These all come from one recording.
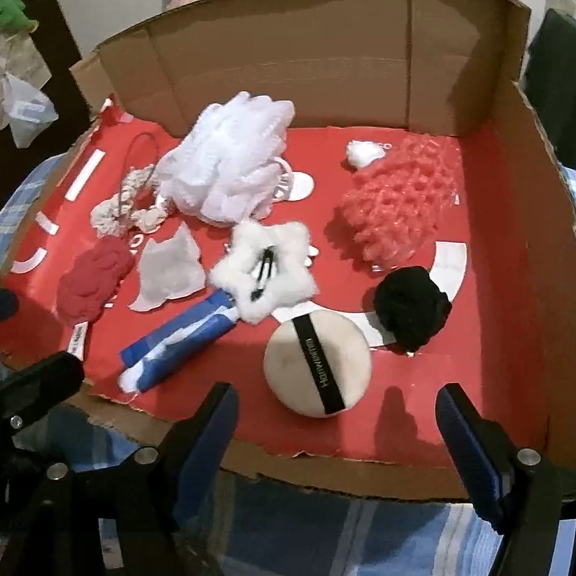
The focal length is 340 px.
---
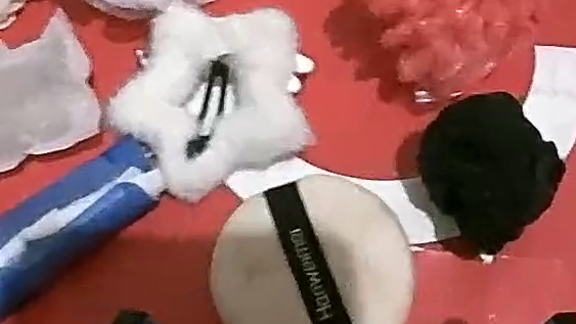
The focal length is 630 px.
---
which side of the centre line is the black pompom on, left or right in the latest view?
right
